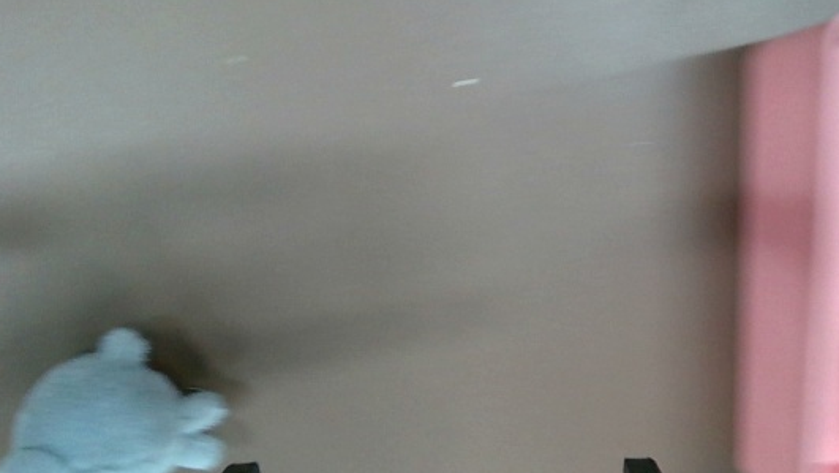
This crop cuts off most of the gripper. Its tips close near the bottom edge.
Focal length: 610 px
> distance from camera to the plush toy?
33.6cm
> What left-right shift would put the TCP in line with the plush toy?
left: 19.9cm
